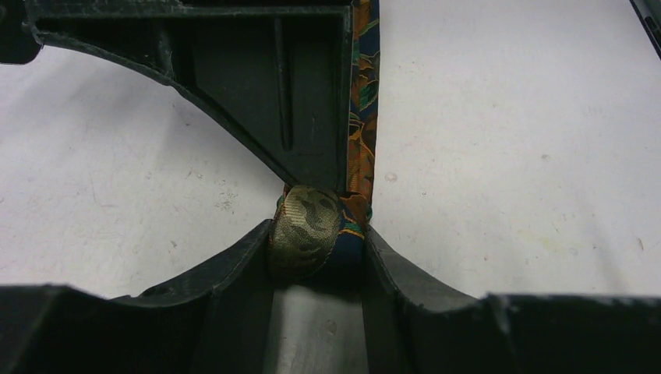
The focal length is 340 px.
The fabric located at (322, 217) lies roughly 29 mm from the fingertips.
